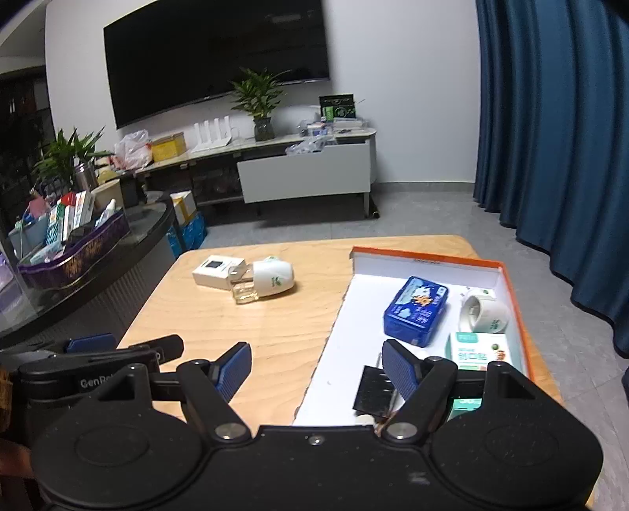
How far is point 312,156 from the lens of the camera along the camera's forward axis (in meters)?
1.21

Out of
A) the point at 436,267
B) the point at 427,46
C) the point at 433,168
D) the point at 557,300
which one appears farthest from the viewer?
the point at 433,168

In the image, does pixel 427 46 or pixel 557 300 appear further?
pixel 427 46

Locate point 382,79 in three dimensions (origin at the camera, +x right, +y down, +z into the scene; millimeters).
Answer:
(363, -1087, 1341)

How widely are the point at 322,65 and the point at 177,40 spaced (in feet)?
2.87

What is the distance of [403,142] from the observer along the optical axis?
1.57m

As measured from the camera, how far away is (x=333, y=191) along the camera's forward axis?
1.32 metres

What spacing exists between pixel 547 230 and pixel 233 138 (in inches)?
68.47

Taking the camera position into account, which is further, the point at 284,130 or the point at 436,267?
the point at 284,130

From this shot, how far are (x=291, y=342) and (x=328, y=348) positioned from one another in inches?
1.85

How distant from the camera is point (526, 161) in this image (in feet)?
3.58

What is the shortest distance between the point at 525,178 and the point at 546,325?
0.74 meters

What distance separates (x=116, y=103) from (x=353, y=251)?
1948 mm

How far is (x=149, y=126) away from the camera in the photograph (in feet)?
4.88

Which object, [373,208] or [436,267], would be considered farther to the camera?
[373,208]

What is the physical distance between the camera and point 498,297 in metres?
0.35

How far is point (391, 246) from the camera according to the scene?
51.5cm

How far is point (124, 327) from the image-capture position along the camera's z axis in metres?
0.56

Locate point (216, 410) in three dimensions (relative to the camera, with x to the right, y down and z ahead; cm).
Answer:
(-2.4, 3.3, 6.3)

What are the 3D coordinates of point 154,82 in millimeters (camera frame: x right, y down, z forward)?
(-980, -1159, 1278)

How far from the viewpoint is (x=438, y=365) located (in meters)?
0.09

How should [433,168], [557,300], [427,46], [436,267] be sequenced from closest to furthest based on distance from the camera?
[436,267] < [557,300] < [427,46] < [433,168]

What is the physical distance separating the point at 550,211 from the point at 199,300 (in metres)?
1.39
